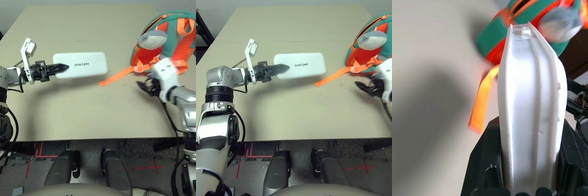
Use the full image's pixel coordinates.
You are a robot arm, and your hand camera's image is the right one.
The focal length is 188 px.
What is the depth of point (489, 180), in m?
0.075
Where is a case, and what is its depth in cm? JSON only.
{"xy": [529, 108], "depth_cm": 7.8}
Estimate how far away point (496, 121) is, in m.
0.111
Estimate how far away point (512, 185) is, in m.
0.091
